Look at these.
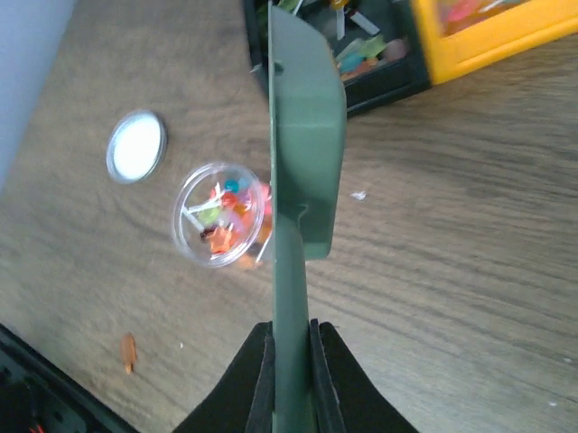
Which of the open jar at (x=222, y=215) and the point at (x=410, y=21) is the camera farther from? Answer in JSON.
{"answer": "open jar at (x=222, y=215)"}
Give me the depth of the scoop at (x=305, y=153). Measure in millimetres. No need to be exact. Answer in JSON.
{"answer_mm": 112}
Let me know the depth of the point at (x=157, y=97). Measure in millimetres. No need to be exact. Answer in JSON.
{"answer_mm": 424}
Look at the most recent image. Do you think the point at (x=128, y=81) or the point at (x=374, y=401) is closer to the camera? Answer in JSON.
{"answer": "point at (x=374, y=401)"}
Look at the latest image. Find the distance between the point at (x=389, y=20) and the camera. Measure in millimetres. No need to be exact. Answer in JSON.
{"answer_mm": 310}
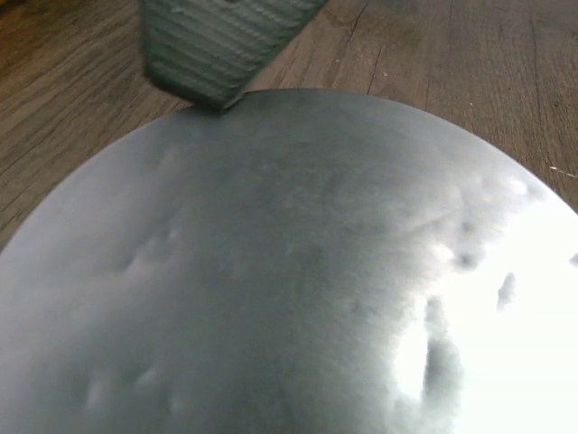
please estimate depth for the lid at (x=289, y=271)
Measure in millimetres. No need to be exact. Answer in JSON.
{"answer_mm": 45}
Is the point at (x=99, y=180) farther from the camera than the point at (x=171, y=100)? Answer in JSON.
{"answer": false}
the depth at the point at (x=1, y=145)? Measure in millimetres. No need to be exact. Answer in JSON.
{"answer_mm": 143}
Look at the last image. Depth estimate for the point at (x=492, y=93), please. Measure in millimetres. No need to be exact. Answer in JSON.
{"answer_mm": 194}
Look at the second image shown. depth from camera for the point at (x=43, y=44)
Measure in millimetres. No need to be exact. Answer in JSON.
{"answer_mm": 188}
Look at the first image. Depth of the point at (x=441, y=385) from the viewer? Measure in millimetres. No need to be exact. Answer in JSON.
{"answer_mm": 238}
